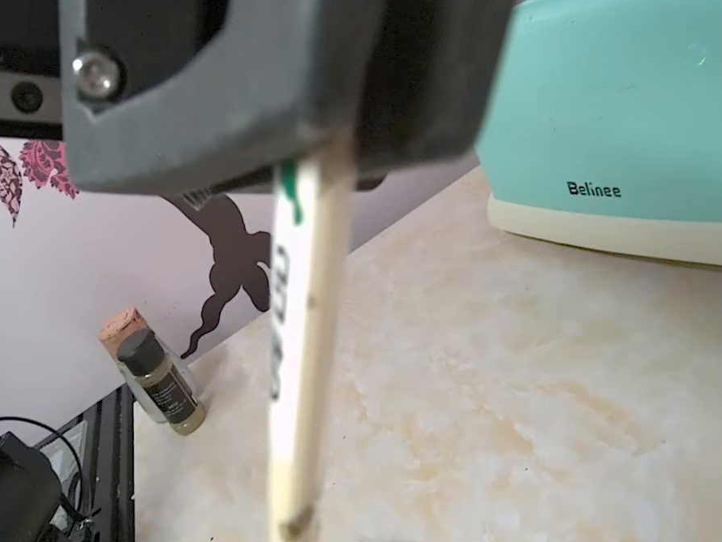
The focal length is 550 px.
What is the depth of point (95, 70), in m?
0.09
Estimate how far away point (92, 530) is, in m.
0.50
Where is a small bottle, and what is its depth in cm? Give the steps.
Location: (143, 354)
Endpoints: (129, 337), (198, 426)
Apparent size = sqrt((198 - 129)**2 + (426 - 337)**2) = 113 px
Actual size ~ 11.1 cm
Depth = focal length * actual size / apparent size = 550 * 11.1 / 113 = 54.0 cm
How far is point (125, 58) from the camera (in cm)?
8.4
